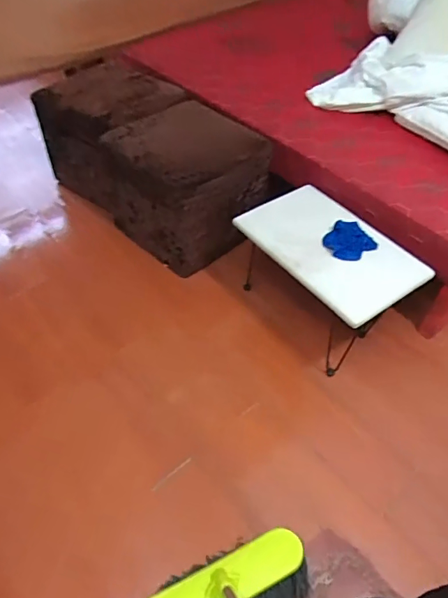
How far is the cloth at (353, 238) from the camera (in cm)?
128.1
